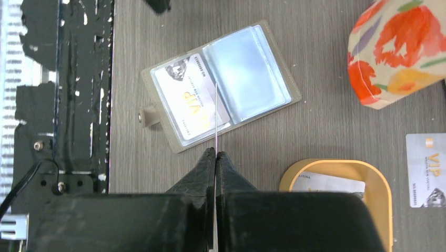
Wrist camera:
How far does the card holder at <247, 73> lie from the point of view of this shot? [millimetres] Its depth is about 253 millimetres.
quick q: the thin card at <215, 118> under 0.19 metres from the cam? No
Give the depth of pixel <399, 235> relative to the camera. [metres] 0.259 metres.
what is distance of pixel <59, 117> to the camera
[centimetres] Its depth is about 25.9 centimetres.
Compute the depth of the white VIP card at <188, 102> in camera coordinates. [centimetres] The depth is 25.3 centimetres.
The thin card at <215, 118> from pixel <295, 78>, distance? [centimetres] Estimated: 10.6 centimetres.
